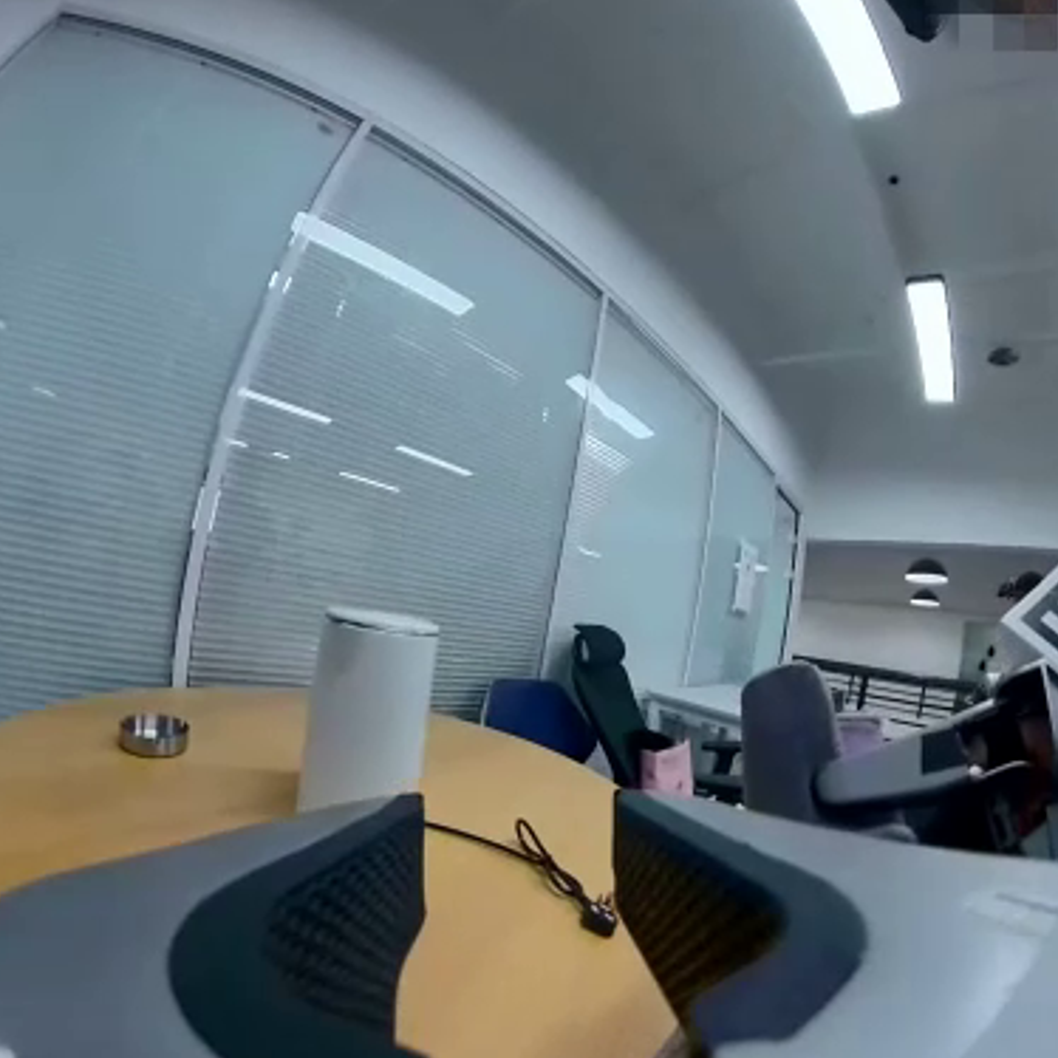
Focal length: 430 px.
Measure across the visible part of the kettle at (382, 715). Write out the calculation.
Physical size: about 12.4 cm
Endpoints: (310, 706), (425, 721)
Size in the image = sqrt((425 - 310)^2 + (721 - 706)^2) = 116 px
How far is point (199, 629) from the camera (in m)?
0.794
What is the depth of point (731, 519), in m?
2.580
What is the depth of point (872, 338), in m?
2.558
